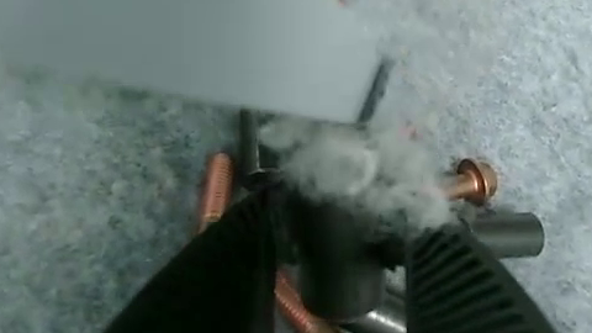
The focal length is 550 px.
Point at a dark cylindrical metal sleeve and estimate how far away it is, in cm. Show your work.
Position in the image: (511, 234)
Edge pixels: (507, 213), (507, 257)
Size in pixels = 257 - 213 = 44 px
Real size ≈ 1.6 cm
Distance = focal length · real size / size in pixels = 550 · 1.6 / 44 = 20.0 cm
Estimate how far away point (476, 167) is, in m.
0.23
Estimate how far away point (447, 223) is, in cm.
11.0
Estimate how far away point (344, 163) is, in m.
0.11
